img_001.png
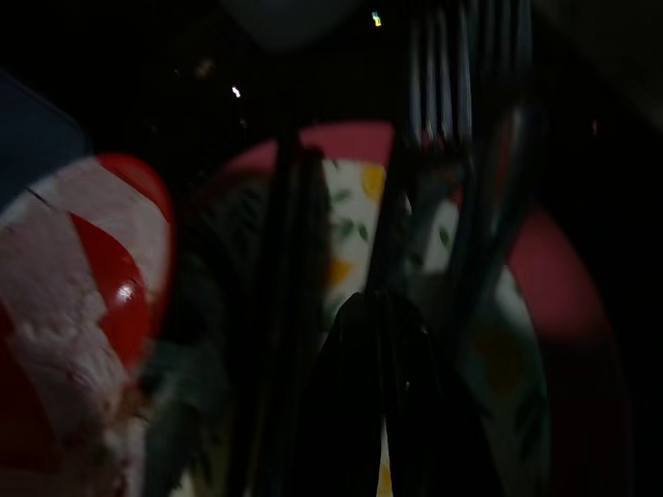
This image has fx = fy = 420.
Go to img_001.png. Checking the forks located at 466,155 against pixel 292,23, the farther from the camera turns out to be pixel 292,23.
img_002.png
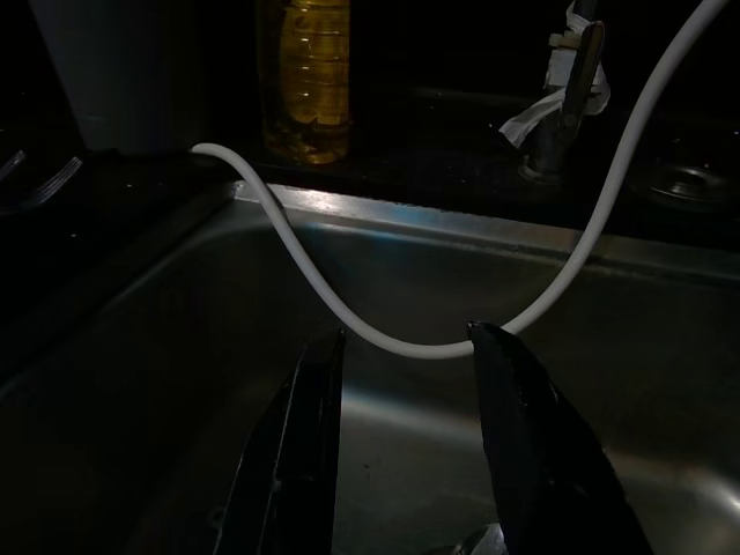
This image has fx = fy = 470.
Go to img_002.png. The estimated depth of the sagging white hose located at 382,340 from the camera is 36.1 cm.
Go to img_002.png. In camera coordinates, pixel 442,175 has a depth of 38.8 cm.
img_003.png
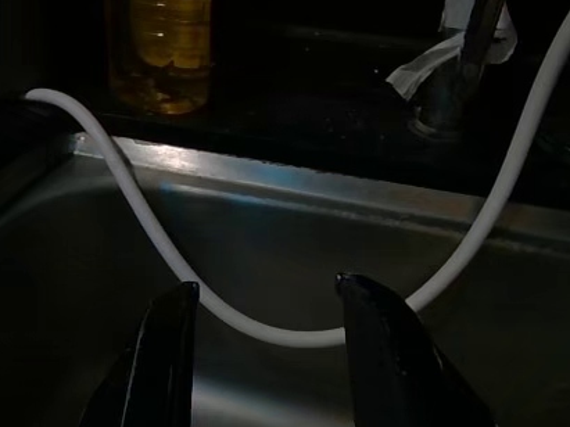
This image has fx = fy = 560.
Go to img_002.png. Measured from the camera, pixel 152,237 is 32.0 cm away.
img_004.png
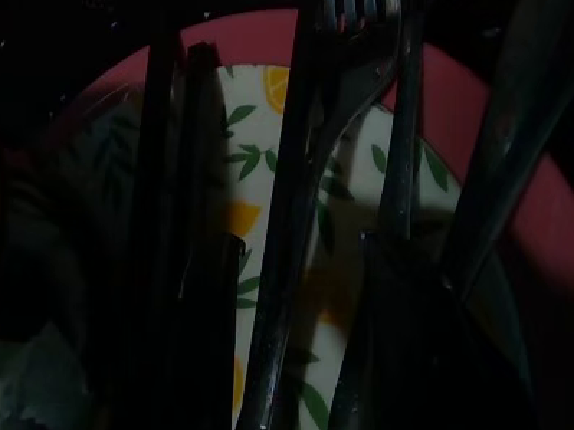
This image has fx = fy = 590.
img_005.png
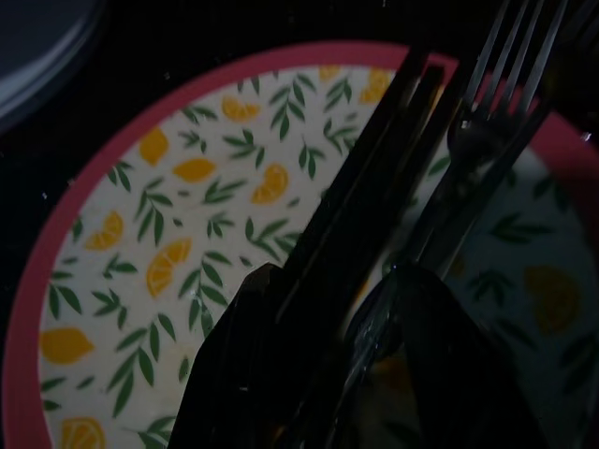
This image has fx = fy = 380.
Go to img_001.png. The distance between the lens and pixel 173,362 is 10.8 cm.
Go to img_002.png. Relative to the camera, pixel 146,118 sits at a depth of 36.6 cm.
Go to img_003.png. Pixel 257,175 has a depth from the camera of 37.2 cm.
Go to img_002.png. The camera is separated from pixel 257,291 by 38.1 cm.
